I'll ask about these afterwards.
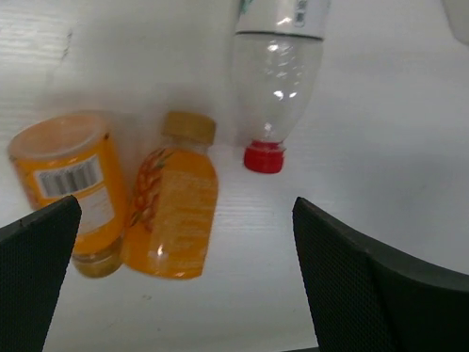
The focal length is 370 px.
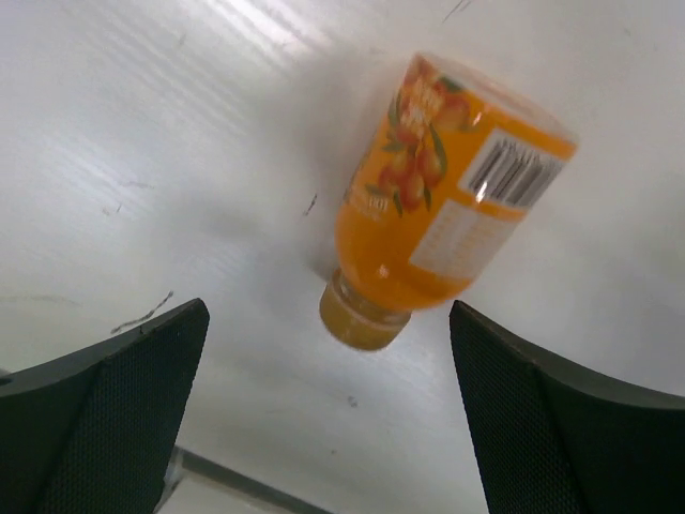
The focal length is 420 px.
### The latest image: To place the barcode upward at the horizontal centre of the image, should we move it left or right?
left

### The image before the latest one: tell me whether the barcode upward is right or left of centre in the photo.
left

